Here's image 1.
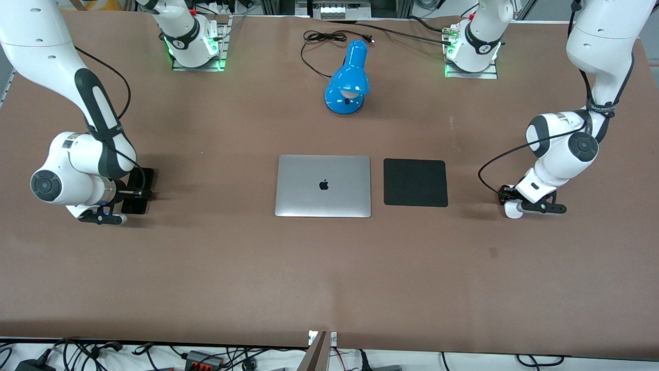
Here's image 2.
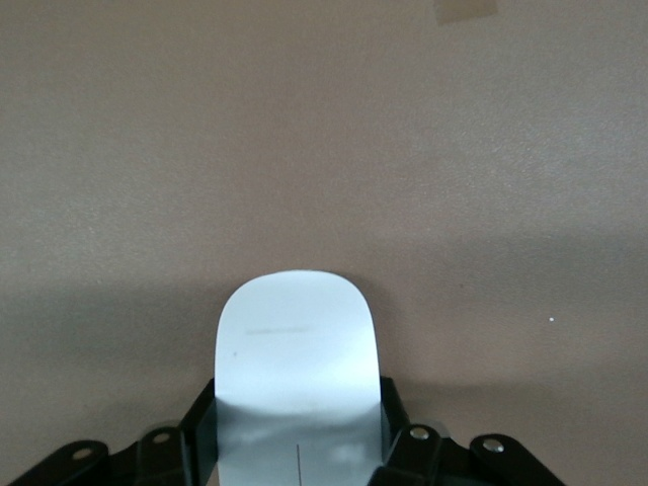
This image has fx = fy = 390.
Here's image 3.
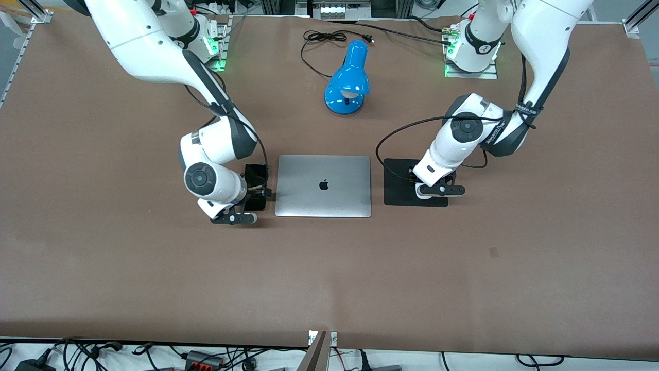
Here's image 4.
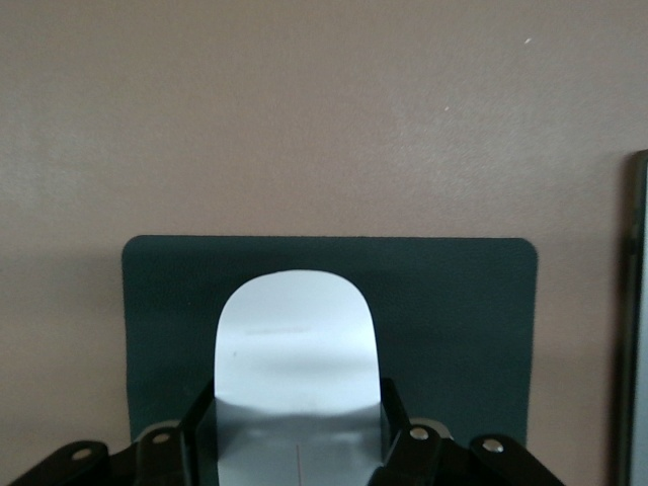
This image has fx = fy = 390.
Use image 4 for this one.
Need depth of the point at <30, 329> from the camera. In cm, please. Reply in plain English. I'd say 19.5 cm.
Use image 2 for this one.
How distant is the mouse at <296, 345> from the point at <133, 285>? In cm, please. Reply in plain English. The distance is about 6.9 cm.
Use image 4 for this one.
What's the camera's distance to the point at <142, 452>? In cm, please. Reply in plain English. The camera is 10.7 cm from the point at <142, 452>.
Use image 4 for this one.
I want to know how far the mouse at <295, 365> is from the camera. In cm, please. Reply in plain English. I'd estimate 14.0 cm.
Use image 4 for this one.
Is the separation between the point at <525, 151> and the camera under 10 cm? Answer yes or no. No.
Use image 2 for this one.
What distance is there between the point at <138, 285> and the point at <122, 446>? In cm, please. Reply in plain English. I get 6.4 cm.
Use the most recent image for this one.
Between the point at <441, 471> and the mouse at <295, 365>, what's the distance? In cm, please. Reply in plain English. About 5.8 cm, straight-line.
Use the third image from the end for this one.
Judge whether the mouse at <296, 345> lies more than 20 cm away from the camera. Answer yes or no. No.
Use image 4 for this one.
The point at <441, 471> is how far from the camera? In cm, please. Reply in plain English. It's 10.3 cm away.
